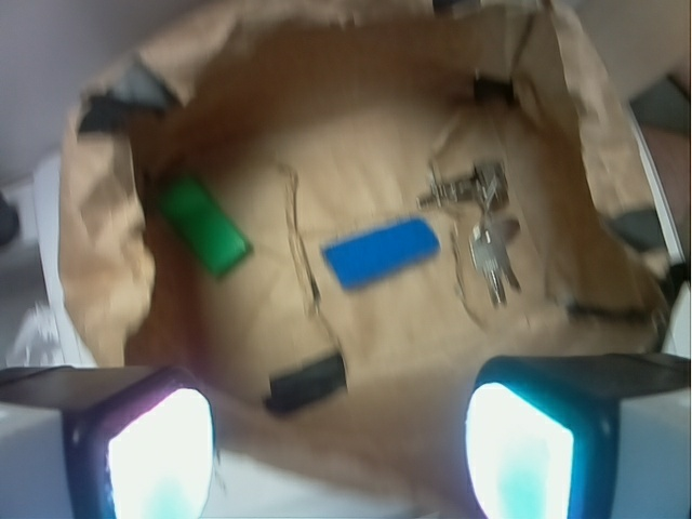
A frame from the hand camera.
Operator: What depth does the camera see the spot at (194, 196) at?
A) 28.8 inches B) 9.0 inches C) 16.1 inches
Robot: B
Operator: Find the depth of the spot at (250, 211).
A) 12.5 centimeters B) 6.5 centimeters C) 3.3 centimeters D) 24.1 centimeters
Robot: D
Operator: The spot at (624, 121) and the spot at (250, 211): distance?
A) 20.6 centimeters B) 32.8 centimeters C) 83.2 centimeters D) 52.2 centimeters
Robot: A
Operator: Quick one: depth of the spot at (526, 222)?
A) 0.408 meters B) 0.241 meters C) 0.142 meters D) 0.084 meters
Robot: B
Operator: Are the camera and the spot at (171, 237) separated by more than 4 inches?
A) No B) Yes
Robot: B
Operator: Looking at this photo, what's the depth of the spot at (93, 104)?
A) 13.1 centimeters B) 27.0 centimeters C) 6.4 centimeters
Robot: A
